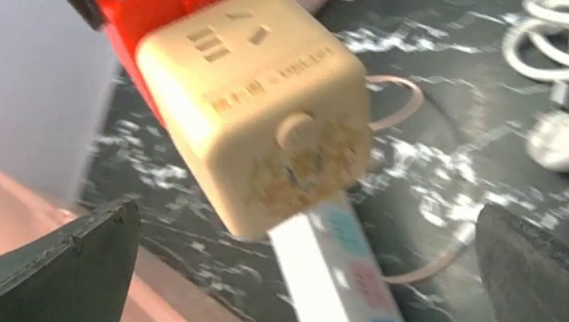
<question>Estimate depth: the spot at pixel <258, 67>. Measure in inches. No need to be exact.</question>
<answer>Relative to the camera, the spot at pixel <258, 67> sits at a depth of 7 inches.</answer>
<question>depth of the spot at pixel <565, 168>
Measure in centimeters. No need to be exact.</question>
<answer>The camera sees the spot at pixel <565, 168> at a depth of 33 centimeters.</answer>
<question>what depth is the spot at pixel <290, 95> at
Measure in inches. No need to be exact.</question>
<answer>The spot at pixel <290, 95> lies at roughly 6 inches from the camera.</answer>
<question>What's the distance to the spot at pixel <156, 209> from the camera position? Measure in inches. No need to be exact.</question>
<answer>Along the camera's viewing axis, the spot at pixel <156, 209> is 24 inches out.</answer>
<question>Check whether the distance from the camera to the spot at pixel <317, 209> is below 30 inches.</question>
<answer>yep</answer>
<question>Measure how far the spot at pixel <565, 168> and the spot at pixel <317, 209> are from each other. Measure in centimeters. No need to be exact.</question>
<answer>The actual distance between the spot at pixel <565, 168> and the spot at pixel <317, 209> is close to 16 centimeters.</answer>
